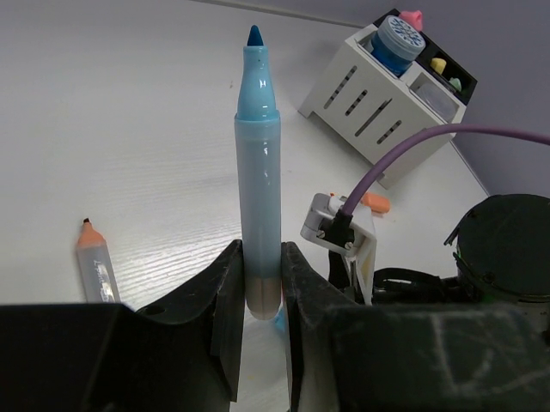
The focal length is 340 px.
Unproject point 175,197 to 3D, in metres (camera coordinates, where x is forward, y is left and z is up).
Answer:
(0.357, 0.108, 0.014)

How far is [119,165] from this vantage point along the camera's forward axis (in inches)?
13.65

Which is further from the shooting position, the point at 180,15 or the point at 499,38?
the point at 499,38

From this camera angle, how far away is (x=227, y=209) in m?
0.38

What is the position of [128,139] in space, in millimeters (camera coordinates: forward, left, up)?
(366, 163, 78)

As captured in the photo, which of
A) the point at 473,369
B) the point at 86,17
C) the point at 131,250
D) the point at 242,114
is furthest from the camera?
the point at 86,17

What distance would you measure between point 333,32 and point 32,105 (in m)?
0.59

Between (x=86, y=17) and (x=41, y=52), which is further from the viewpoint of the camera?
(x=86, y=17)

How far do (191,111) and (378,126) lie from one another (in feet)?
0.83

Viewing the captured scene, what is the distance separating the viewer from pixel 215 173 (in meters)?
0.39

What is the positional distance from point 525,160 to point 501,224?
0.60 meters

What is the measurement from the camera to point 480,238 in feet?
0.55

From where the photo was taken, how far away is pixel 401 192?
0.53 m

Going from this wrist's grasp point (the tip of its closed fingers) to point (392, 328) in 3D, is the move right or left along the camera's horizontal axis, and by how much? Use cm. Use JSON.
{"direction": "right", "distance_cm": 1.7}

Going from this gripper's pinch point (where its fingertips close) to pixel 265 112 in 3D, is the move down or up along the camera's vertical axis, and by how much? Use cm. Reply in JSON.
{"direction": "up", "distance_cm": 4.5}

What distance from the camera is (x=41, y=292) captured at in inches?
10.39

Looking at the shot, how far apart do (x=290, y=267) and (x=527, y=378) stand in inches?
3.13

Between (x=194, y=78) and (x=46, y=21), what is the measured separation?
0.18 metres

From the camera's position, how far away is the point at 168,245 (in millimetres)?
328

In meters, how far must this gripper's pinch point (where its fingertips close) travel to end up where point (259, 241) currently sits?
0.03

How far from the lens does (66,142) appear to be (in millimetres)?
333

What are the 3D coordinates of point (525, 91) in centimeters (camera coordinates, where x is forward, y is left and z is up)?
(61.9, -46.2, 22.2)

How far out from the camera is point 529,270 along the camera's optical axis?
0.494 ft

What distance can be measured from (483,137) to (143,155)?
66.8 centimetres

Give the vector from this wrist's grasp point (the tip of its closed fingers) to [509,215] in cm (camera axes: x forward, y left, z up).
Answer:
(1.8, -12.2, 1.4)

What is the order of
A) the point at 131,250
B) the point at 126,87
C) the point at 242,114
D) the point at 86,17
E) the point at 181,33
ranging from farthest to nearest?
the point at 181,33 > the point at 86,17 > the point at 126,87 > the point at 131,250 > the point at 242,114

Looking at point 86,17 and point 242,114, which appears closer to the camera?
point 242,114
